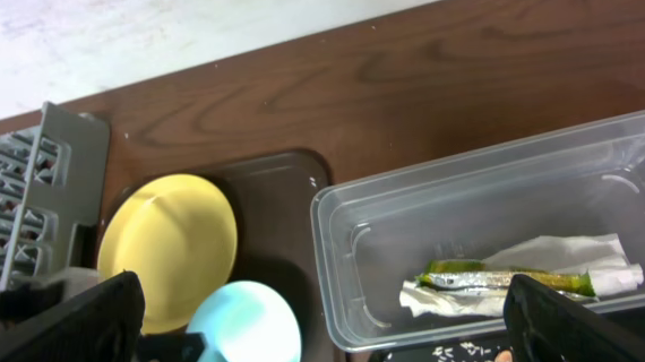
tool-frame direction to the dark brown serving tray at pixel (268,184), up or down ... down
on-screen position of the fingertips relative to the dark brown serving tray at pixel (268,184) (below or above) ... below
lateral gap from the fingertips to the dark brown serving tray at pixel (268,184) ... left by 64 mm
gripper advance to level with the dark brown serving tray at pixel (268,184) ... 331 mm
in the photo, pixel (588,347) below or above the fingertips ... below
